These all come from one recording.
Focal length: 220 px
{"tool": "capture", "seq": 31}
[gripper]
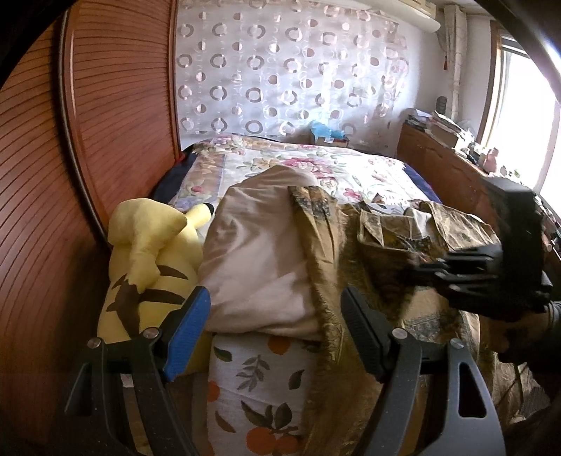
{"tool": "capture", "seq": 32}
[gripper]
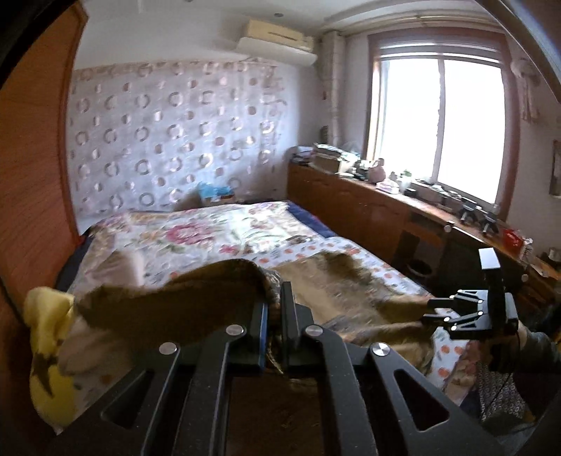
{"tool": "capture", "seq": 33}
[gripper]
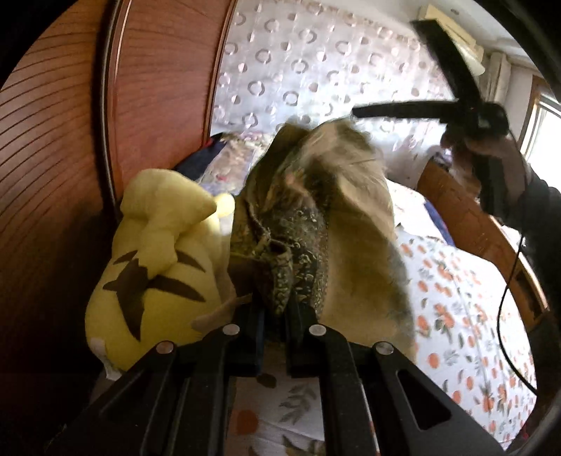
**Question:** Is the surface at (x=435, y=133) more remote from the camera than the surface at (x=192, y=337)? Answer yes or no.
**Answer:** Yes.

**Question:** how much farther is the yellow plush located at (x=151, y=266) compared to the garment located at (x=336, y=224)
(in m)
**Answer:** 0.058 meters.

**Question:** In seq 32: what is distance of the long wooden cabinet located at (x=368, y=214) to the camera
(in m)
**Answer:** 1.584 meters.

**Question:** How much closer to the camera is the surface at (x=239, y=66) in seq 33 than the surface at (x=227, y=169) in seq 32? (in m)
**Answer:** 0.654 meters.

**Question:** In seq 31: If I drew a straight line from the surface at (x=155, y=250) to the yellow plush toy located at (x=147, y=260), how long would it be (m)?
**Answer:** 0.025 meters.

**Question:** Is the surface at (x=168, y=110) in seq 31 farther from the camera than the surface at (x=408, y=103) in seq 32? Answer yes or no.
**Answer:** No.

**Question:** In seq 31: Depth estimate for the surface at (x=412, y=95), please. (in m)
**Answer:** 1.524 meters.

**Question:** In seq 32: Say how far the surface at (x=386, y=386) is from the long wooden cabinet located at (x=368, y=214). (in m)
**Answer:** 1.704 meters.

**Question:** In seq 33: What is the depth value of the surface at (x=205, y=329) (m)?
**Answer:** 0.140 meters.

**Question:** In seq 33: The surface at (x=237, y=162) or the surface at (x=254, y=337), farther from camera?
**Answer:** The surface at (x=237, y=162).

